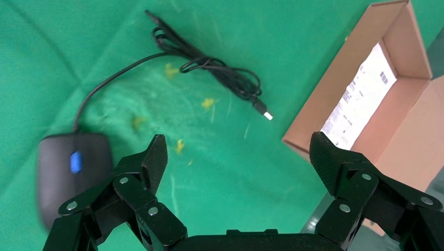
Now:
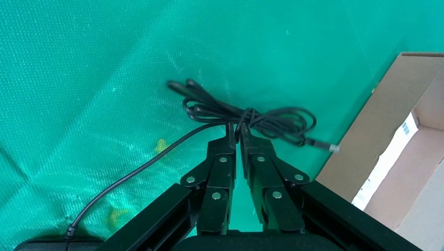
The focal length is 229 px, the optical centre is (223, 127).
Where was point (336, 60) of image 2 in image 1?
[307, 9]
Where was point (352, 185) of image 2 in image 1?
[326, 113]
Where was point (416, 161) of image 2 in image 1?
[394, 107]
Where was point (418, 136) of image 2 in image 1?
[397, 86]
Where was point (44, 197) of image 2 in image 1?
[90, 98]
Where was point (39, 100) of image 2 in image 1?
[86, 25]
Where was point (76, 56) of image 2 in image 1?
out of view
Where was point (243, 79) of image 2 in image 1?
[227, 20]
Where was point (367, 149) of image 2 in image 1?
[338, 85]
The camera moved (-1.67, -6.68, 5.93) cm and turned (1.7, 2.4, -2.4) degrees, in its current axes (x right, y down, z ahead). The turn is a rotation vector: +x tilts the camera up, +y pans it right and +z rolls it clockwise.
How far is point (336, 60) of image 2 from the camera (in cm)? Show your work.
Same point in image 1: (307, 9)
Lens distortion: small
Without the rotation = (307, 9) rotated by (-1.7, -2.4, 2.4) degrees = (300, 22)
Disparity in y = 22 - 60 = -38 px
Pixels from centre = 22 - 127 = -105 px
Depth = (focal length * move down - pixels from centre * move ahead) / disparity = (229 * (-6.68) - (-105) * 5.93) / (-38) = (-1529.72 - (-622.65)) / (-38) = -907.07 / (-38) = 23.9 cm
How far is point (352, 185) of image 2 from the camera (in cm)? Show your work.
Same point in image 1: (326, 113)
Lens distortion: small
Without the rotation = (326, 113) rotated by (-1.7, -2.4, 2.4) degrees = (315, 124)
Disparity in y = 124 - 185 = -61 px
Pixels from centre = 124 - 127 = -3 px
Depth = (focal length * move down - pixels from centre * move ahead) / disparity = (229 * (-6.68) - (-3) * 5.93) / (-61) = (-1529.72 - (-17.79)) / (-61) = -1511.93 / (-61) = 24.8 cm
